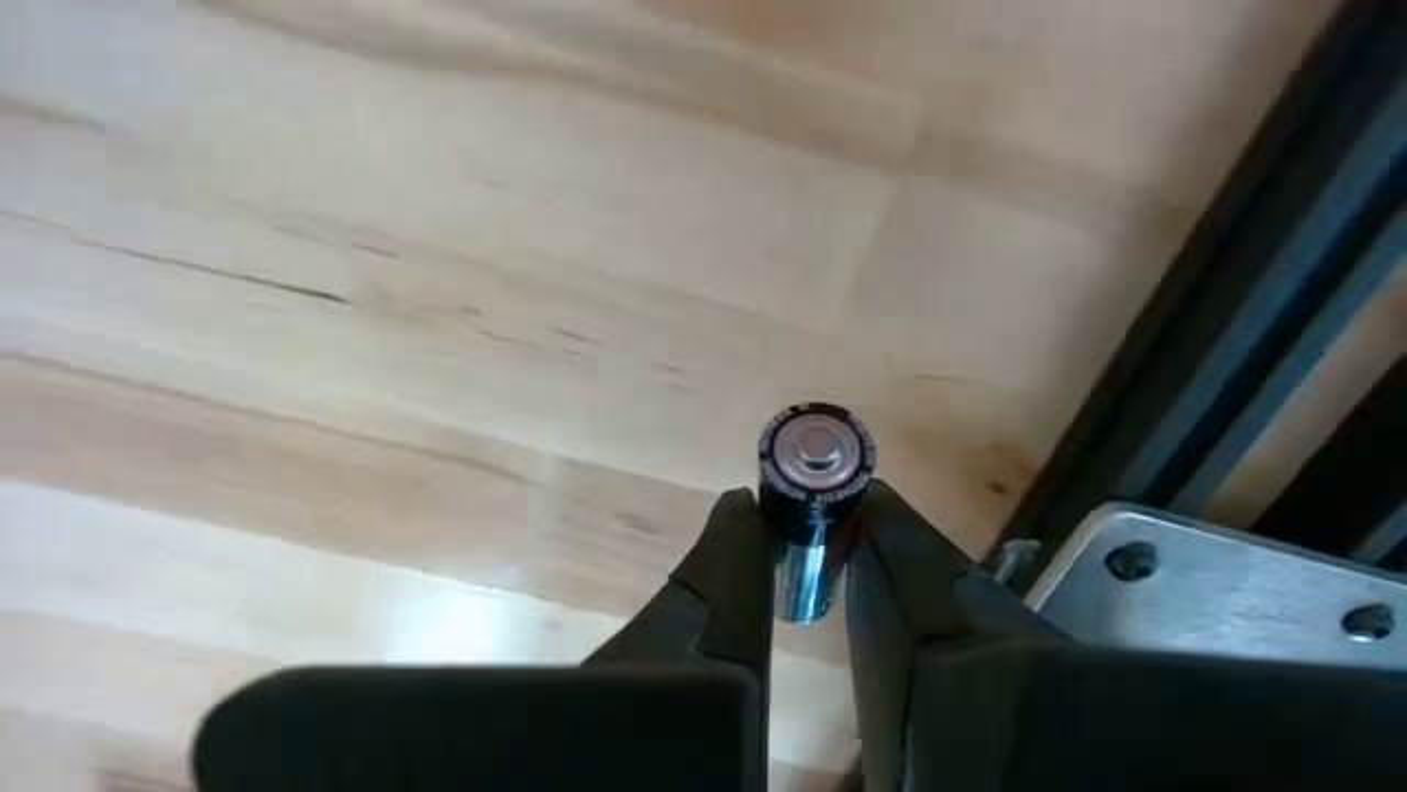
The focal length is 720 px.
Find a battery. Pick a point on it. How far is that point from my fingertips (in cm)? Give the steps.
Where the fingertips would meet: pixel (781, 527), depth ≈ 10.9 cm
Battery: pixel (818, 447), depth ≈ 9.1 cm
Forward = object depth − fingertip depth = 9.1 − 10.9 = -1.8 cm
Right of the fingertips ≈ 0.3 cm
Down from the fingertips ≈ -1.3 cm
Total distance = √(forward² + right² + down²) = √((-1.8)² + 0.3² + (-1.3)²) = 2.2 cm
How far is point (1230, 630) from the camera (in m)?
0.143
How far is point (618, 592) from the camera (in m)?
0.175
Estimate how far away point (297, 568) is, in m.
0.173
